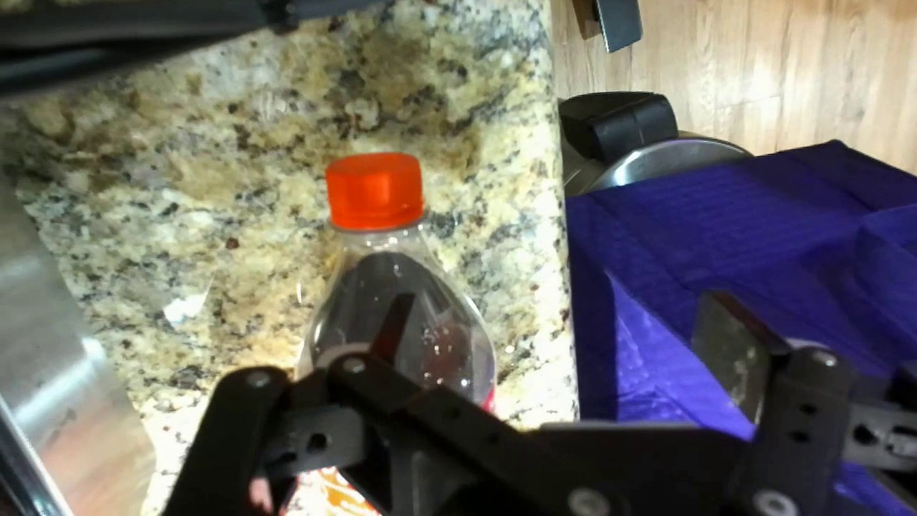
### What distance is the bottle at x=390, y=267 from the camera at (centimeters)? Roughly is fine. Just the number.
16

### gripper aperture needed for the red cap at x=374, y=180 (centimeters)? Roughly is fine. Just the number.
3

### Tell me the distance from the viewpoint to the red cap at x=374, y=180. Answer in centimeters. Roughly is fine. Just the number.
15

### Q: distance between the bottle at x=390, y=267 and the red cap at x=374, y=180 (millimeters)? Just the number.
28

